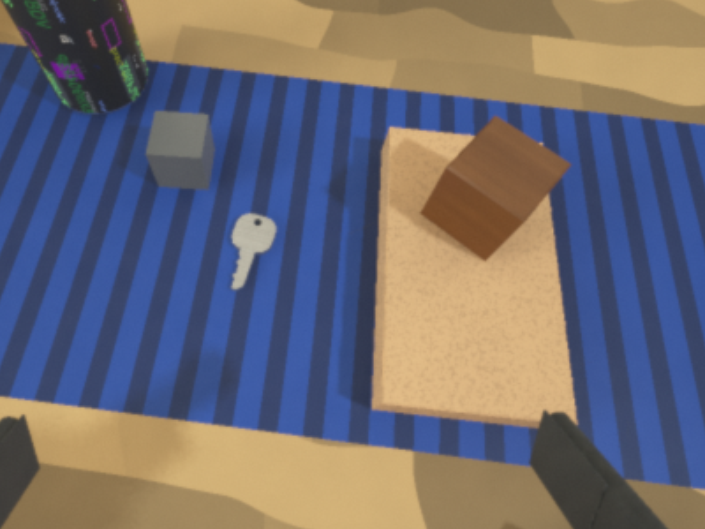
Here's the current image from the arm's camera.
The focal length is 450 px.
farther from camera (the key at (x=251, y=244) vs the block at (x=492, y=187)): the key
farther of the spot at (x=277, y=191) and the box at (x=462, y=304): the spot at (x=277, y=191)
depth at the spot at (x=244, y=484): 0.176 m
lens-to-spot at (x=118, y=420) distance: 0.177 m
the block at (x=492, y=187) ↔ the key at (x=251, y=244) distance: 0.109 m
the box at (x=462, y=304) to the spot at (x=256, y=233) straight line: 0.101 m
